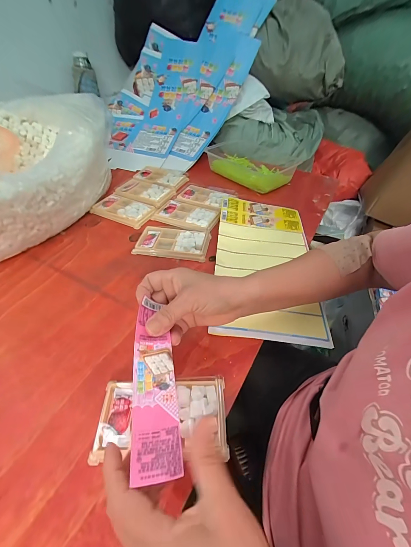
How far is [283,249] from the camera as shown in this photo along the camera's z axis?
0.479m

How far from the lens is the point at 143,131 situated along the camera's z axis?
78.2cm

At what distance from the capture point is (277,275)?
306mm

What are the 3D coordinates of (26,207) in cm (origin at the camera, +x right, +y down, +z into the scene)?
(-29.4, -10.8, 41.8)

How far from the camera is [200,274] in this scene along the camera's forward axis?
289 mm

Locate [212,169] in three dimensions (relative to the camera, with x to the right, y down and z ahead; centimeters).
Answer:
(2.0, -28.8, 70.3)

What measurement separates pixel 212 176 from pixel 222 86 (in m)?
0.308

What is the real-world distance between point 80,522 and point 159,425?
124 millimetres

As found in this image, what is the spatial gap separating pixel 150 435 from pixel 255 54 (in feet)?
2.986

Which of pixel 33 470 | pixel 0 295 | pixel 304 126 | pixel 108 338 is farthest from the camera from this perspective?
pixel 304 126

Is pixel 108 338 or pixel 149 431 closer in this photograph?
pixel 149 431

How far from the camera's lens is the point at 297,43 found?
0.727 m

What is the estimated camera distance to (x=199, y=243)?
481mm

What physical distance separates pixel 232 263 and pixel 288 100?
779mm

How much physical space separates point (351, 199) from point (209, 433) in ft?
3.618

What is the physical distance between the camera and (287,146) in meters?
0.819

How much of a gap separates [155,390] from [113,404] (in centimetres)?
8.9

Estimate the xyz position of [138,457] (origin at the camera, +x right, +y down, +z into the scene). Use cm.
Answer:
(-4.9, 13.5, 18.7)

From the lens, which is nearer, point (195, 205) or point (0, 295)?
point (0, 295)

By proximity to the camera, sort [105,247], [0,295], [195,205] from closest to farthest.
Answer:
1. [0,295]
2. [105,247]
3. [195,205]

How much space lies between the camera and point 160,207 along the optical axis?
568 mm

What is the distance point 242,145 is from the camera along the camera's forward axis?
744 mm

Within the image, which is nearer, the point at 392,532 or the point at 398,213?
the point at 392,532
